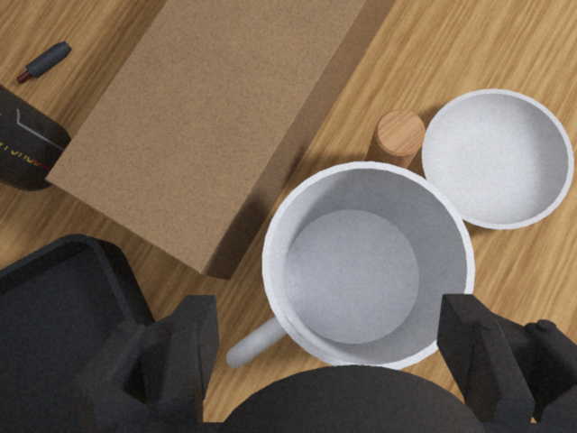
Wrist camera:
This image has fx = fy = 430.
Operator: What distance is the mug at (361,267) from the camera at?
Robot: Approx. 0.272 m.
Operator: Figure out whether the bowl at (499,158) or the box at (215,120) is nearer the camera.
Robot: The box.
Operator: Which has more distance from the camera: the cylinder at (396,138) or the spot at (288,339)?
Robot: The spot at (288,339).
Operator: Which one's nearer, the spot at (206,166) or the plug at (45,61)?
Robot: The spot at (206,166).
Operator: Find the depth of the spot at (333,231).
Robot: Approx. 0.277 m.
